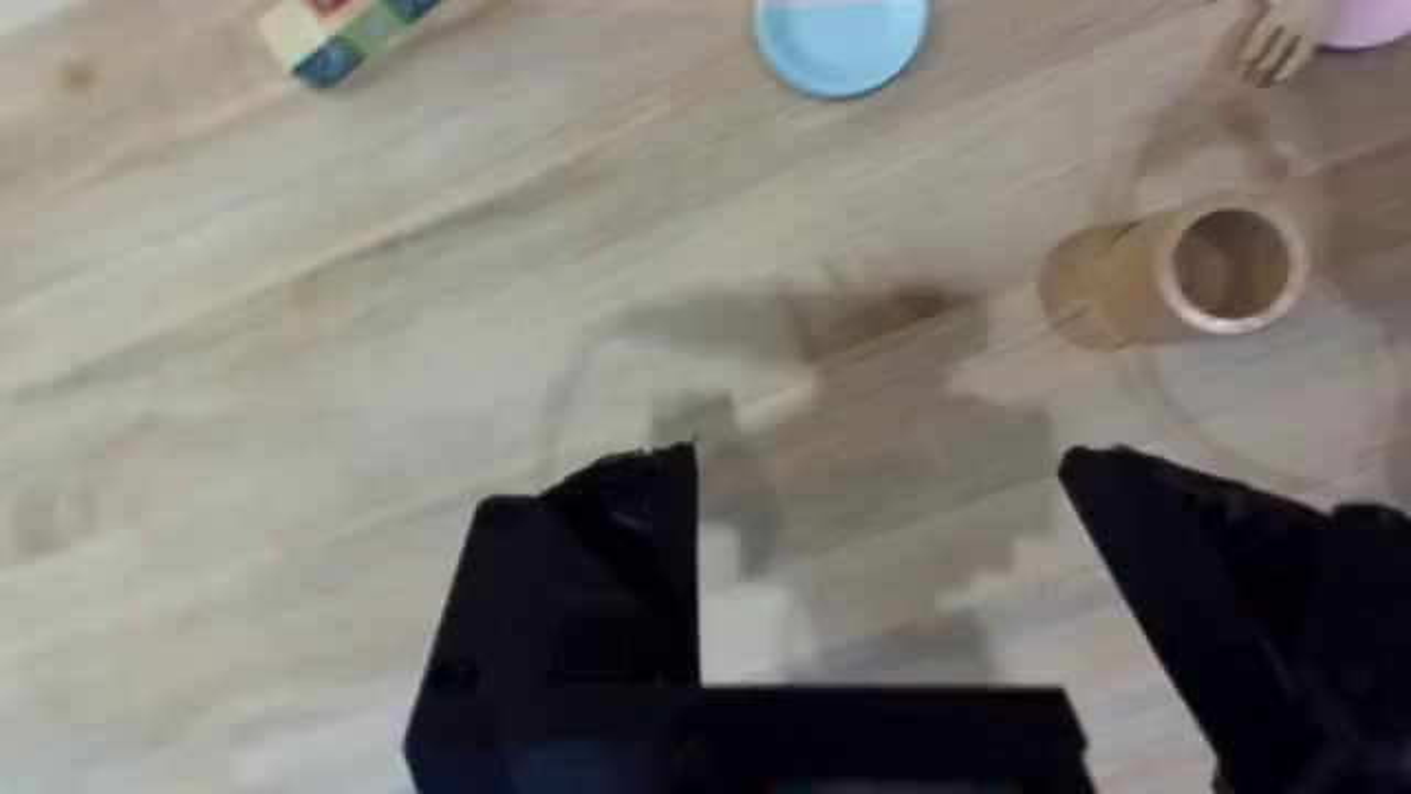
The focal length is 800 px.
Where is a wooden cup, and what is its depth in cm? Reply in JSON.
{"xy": [1202, 276], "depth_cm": 36.5}
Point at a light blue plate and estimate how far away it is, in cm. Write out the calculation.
Position in the image: (841, 45)
Opposite edges: (761, 49), (916, 49)
Apparent size = 916 − 761 = 155 px
True size ≈ 7.2 cm
Depth = focal length × true size ÷ apparent size = 800 × 7.2 ÷ 155 = 37.2 cm
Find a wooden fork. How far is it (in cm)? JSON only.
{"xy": [1282, 43], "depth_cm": 35.3}
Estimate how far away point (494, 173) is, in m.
0.409
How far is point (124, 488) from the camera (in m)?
0.433
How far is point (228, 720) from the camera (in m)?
0.429
